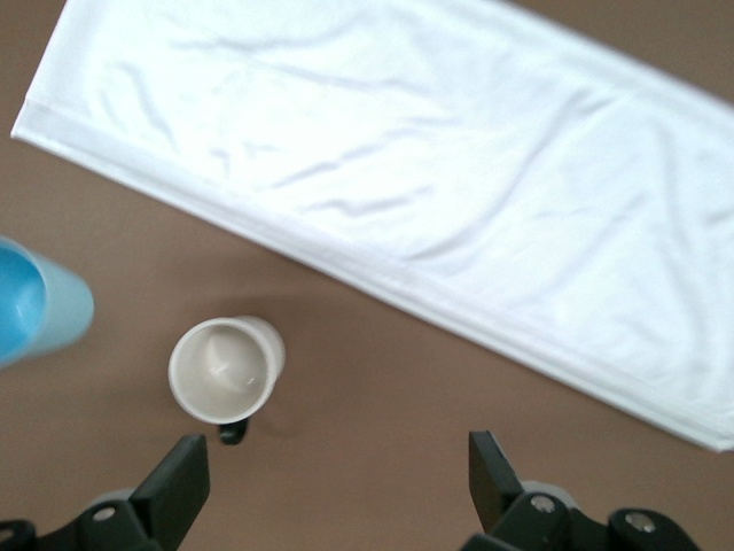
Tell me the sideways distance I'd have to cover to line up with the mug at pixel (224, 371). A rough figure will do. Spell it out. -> left by fourteen centimetres
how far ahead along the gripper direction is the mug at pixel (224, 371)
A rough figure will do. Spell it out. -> twenty-nine centimetres
